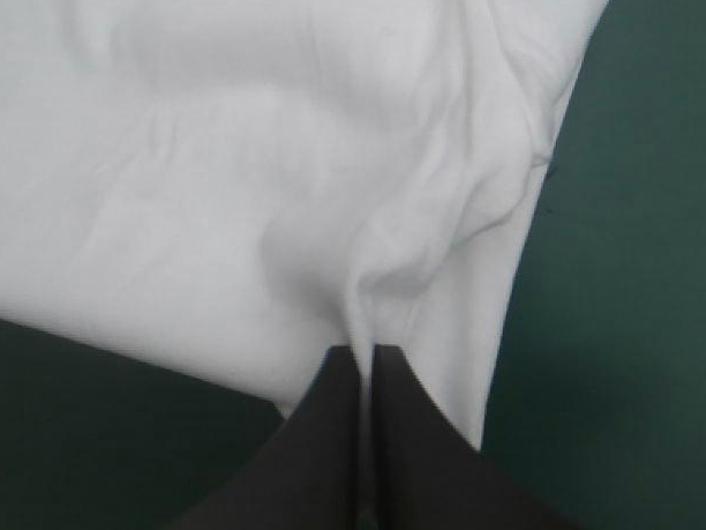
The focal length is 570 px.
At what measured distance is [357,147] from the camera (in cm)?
16.1

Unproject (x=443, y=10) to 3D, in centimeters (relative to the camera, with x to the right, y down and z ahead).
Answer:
(2.6, -7.3, 16.0)

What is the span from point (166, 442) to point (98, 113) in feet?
0.352

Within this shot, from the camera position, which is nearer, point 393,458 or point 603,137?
point 393,458

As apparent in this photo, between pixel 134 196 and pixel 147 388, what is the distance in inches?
2.54

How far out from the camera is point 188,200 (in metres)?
0.168

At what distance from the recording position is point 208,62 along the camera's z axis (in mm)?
171

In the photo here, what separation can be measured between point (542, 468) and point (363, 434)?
0.258ft

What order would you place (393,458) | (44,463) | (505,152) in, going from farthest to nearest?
(44,463) > (505,152) > (393,458)

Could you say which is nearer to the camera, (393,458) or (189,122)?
(393,458)

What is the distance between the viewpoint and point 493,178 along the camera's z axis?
150mm

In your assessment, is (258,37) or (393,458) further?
(258,37)

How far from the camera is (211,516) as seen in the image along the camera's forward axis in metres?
0.065

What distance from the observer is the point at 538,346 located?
16.8 cm

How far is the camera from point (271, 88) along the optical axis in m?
0.169

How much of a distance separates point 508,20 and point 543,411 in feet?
0.367

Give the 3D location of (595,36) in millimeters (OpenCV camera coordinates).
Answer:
(72, -67, 166)

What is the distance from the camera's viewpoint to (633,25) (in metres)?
0.164

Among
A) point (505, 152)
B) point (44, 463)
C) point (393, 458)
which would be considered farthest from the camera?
point (44, 463)

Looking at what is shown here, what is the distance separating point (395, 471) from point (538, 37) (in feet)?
0.421

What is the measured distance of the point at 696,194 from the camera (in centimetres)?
16.0

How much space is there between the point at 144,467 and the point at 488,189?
14.1cm

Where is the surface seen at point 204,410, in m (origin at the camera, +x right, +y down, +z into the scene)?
(-0.048, 0.047, 0.187)
